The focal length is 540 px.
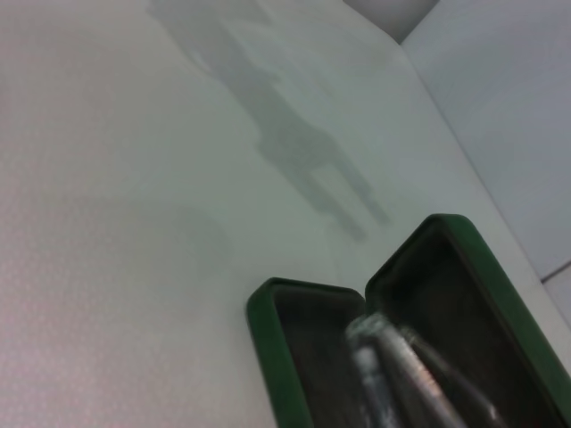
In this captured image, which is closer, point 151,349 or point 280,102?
point 151,349

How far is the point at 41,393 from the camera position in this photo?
0.534 ft

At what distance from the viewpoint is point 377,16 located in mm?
724

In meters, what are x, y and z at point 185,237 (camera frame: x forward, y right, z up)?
(0.245, -0.048, -0.010)

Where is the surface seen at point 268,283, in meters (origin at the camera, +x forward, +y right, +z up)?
(0.240, -0.010, -0.030)

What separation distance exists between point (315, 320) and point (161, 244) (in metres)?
0.077

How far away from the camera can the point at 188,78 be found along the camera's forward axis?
33.6cm

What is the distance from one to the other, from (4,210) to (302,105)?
270mm

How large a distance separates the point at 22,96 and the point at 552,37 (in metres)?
0.513

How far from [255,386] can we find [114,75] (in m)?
0.177

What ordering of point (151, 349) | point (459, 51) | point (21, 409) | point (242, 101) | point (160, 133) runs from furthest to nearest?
1. point (459, 51)
2. point (242, 101)
3. point (160, 133)
4. point (151, 349)
5. point (21, 409)

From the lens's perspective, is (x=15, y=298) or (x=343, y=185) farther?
(x=343, y=185)

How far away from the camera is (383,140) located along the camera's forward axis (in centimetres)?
48.8

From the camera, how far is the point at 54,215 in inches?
8.12

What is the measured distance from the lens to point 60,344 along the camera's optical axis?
17.6 cm

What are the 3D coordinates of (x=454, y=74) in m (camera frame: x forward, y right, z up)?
(0.637, 0.191, 0.166)

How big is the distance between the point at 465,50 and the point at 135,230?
0.525m

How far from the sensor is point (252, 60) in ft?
1.361

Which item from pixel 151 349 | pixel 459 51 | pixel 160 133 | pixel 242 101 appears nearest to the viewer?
pixel 151 349

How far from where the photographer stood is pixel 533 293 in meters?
0.475

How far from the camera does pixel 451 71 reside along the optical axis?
25.33 inches

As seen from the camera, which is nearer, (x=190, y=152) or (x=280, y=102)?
(x=190, y=152)

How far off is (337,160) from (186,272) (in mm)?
200
